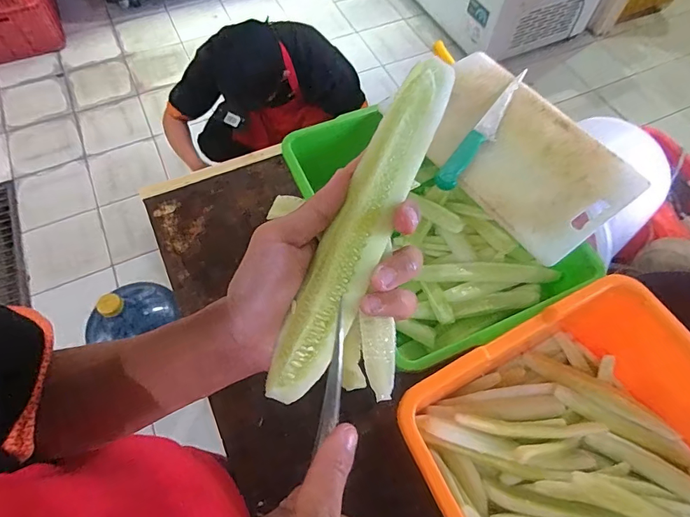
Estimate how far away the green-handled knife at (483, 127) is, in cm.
62.3
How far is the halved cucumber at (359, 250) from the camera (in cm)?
23.7
